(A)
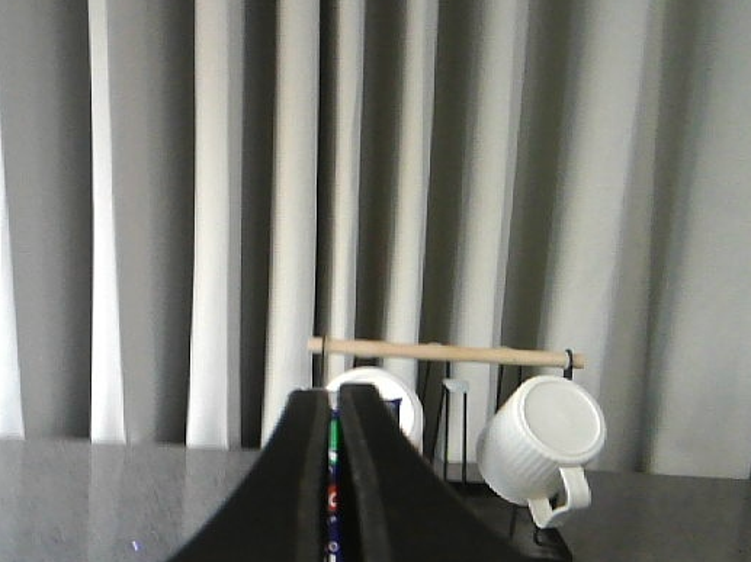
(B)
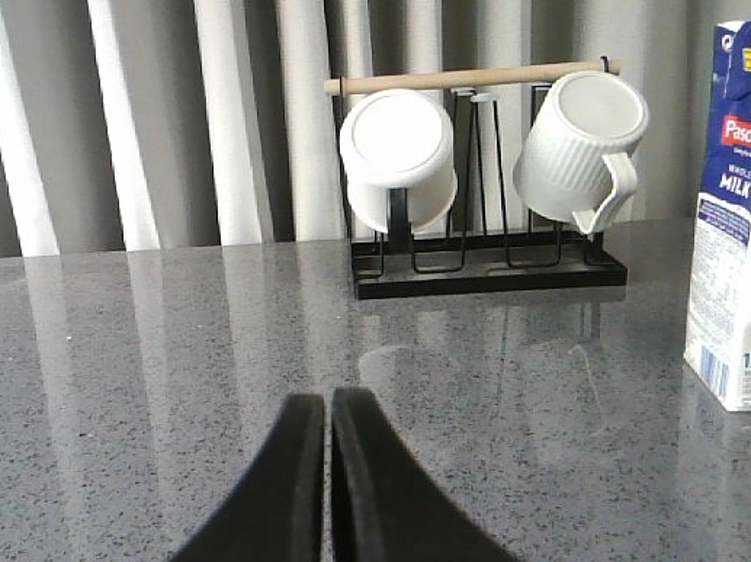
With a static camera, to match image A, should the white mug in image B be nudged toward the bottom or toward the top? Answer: Toward the bottom
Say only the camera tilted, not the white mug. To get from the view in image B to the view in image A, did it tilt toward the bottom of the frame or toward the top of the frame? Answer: Toward the top of the frame
